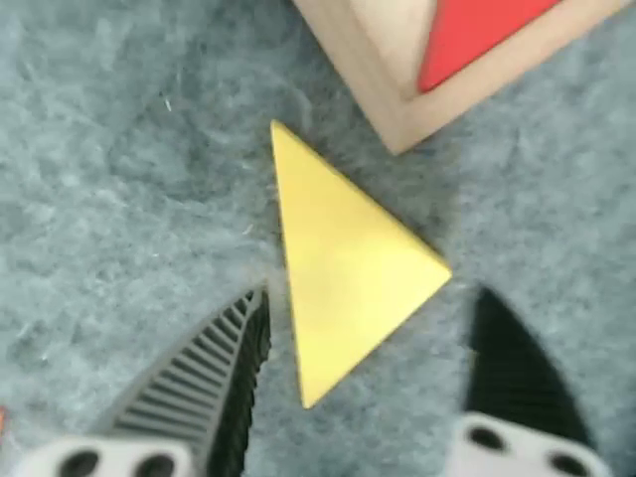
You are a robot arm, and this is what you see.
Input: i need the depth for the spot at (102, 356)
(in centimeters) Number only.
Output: 15.2
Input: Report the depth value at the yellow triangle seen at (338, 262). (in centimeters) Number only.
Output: 13.0
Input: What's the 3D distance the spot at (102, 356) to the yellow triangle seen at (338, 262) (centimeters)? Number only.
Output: 8.8
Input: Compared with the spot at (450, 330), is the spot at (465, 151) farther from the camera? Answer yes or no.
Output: no
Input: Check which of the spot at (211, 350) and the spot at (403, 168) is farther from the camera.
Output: spot at (403, 168)
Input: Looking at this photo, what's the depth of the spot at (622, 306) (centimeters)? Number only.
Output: 14.8
